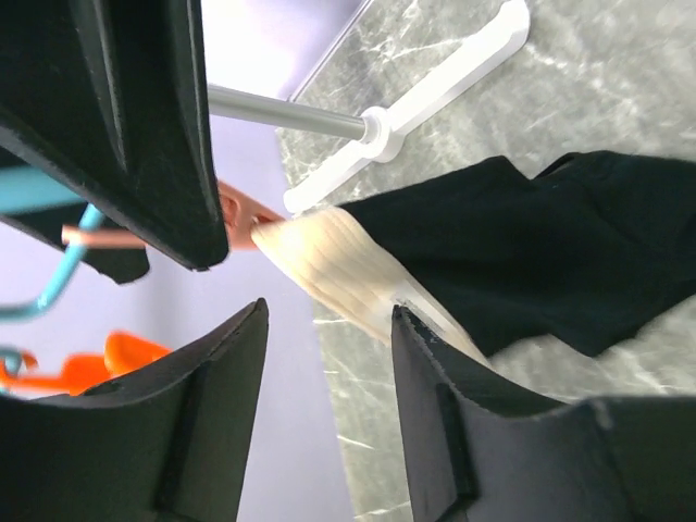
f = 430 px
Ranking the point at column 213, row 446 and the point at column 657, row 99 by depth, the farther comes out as the point at column 657, row 99.
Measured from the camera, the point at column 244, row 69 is sixty-five centimetres away.
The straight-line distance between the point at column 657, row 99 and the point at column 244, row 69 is fifty-five centimetres.
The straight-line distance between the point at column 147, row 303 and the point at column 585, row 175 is forty-four centimetres.
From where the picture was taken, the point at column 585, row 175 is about thirty-one centimetres away.
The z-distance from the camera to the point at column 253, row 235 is sixteen centimetres.
